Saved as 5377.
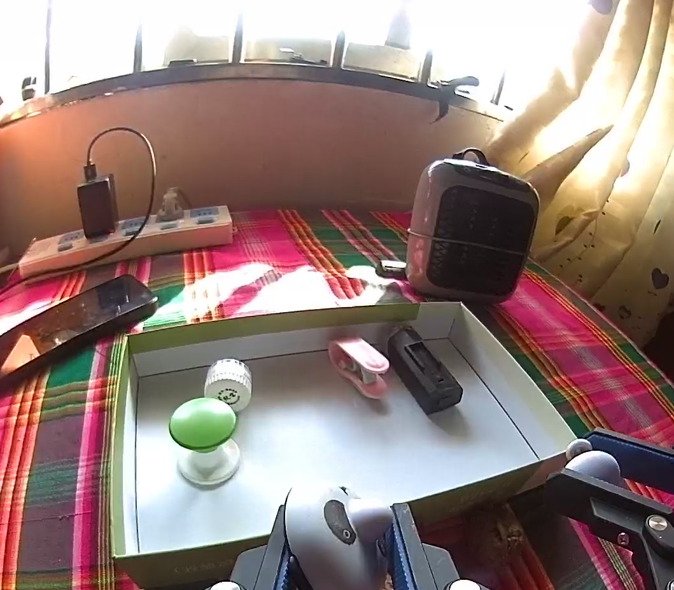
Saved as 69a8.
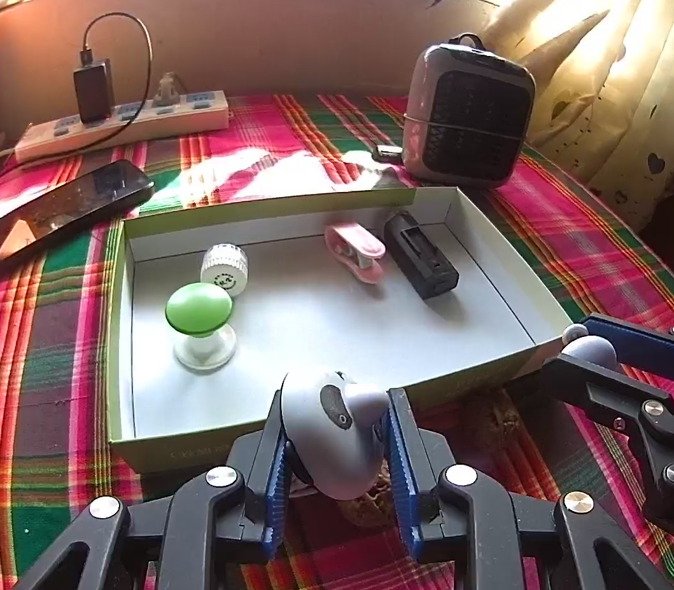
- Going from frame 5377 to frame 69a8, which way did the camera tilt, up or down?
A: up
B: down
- B
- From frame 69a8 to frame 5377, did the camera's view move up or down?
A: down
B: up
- B
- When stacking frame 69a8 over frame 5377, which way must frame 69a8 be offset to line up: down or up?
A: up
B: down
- B
